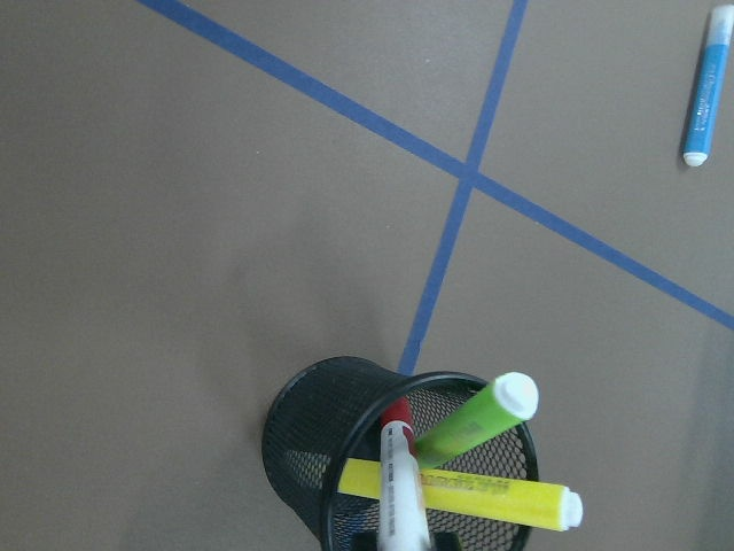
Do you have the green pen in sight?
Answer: yes
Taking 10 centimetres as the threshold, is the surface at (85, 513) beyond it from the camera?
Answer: yes
